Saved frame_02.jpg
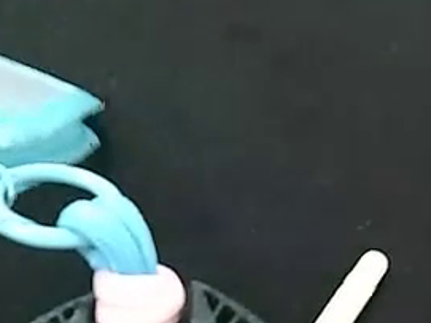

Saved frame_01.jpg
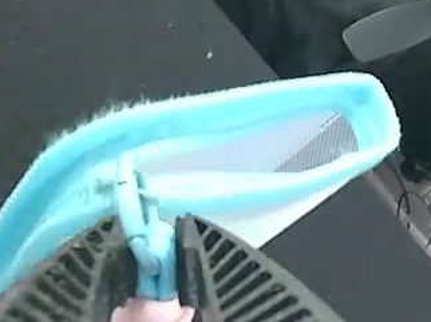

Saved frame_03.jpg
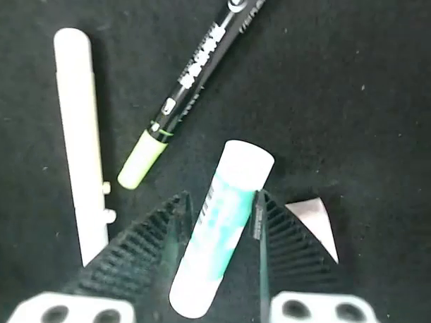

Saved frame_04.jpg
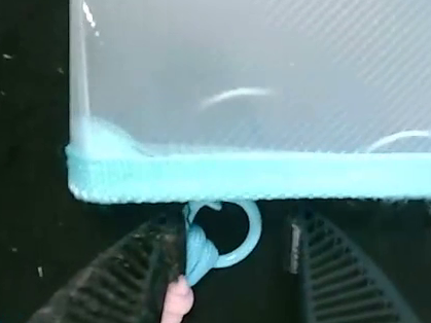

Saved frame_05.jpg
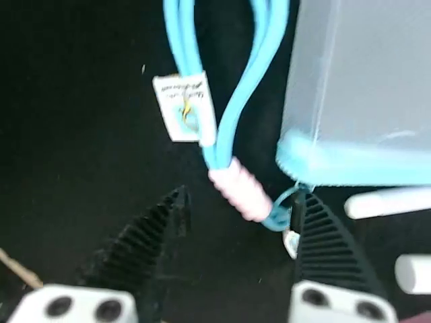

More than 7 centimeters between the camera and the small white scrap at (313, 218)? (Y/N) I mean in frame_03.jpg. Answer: Y
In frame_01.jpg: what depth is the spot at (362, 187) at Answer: 49.3 centimeters
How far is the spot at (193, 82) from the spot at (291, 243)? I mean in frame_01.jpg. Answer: 14.3 centimeters
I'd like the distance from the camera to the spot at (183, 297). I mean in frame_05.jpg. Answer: 19.7 centimeters
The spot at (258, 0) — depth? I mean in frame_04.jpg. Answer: 11.9 centimeters
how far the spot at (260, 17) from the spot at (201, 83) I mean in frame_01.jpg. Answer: 26.4 centimeters
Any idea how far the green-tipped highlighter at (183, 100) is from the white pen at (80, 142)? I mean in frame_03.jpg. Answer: 4.5 centimeters
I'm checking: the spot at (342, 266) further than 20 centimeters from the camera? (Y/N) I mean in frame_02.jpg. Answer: Y
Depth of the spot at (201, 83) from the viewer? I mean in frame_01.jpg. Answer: 46.9 centimeters
